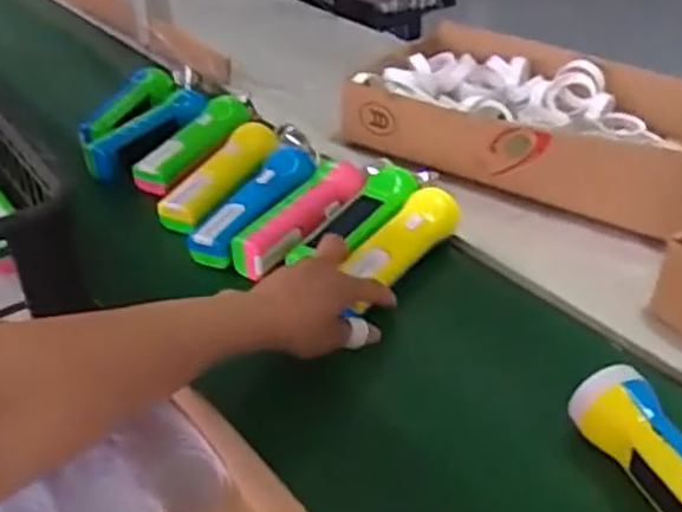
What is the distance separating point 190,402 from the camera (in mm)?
467

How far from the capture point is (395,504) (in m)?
0.52

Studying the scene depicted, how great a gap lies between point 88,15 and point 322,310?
33.27 inches

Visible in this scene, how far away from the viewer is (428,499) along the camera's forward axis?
51.6 cm

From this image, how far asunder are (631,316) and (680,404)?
0.310 ft

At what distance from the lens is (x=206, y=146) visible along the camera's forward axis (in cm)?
78.5

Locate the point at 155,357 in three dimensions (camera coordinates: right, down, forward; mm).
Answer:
(-97, 53, 404)

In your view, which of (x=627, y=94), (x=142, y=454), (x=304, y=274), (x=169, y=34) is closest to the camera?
(x=142, y=454)

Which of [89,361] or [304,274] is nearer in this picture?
[89,361]

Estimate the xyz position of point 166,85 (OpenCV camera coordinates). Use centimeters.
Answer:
(-19.6, -19.1, 86.7)

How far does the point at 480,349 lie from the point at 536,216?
169 mm

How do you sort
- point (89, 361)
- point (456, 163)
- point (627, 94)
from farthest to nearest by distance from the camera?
point (627, 94), point (456, 163), point (89, 361)

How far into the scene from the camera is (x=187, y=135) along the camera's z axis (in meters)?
0.80

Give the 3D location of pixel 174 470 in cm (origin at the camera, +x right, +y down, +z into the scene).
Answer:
(-10.1, 13.0, 46.6)

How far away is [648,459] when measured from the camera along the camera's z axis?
1.508ft

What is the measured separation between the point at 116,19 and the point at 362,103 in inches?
19.50

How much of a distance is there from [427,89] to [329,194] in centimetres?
22.7

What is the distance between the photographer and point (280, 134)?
0.79m

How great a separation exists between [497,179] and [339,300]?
293 mm

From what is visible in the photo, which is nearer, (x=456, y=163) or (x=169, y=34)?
(x=456, y=163)

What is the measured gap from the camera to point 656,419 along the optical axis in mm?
469

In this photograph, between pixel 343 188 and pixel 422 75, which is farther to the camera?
pixel 422 75

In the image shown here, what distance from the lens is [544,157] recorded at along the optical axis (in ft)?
2.36
